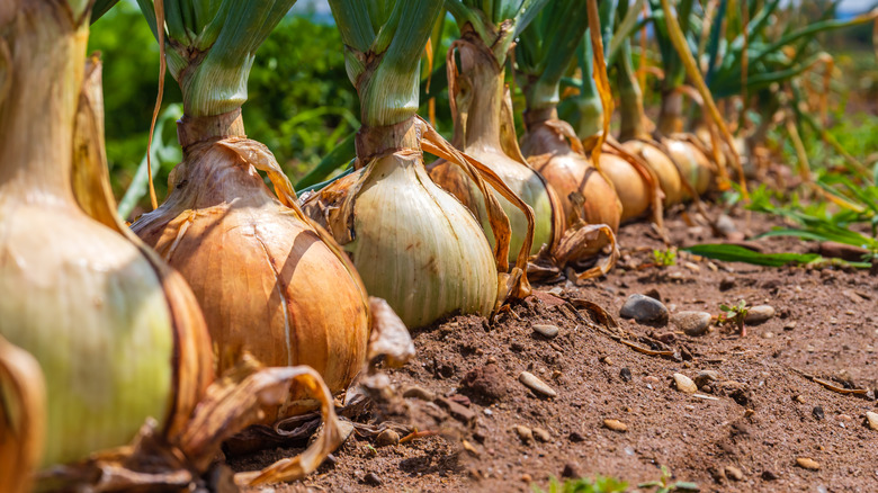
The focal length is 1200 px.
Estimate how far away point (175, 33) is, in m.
0.529
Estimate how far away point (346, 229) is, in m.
0.557
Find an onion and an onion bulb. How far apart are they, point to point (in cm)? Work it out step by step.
Onion: pixel (493, 145), depth ~ 69.8 cm
Onion bulb: pixel (258, 260), depth ~ 49.6 cm
Gap in the image plane ~ 12.4 cm
Depth gap = 69.8 - 49.6 = 20.2 cm
Distance = sqrt(gap in the image plane**2 + depth gap**2) = sqrt(12.4**2 + 20.2**2) = 23.7 cm
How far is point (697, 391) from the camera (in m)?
0.578
